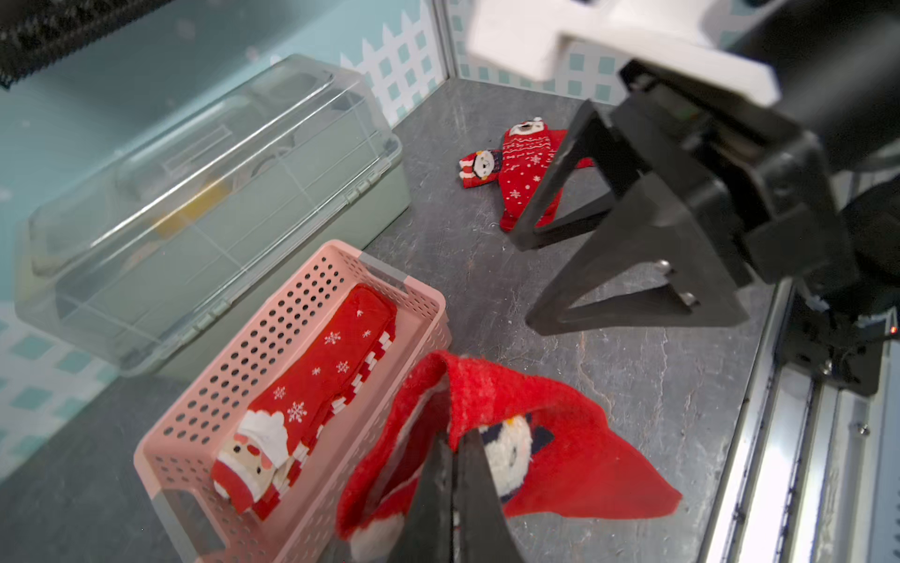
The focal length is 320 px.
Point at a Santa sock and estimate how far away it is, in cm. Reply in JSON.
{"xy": [260, 458], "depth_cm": 33.5}
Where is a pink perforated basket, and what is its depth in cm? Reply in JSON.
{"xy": [176, 450], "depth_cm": 34.5}
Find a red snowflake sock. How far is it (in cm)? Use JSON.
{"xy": [517, 165], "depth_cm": 51.6}
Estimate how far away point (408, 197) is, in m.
0.538
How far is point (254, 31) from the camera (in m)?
0.502
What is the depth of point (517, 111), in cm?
66.3
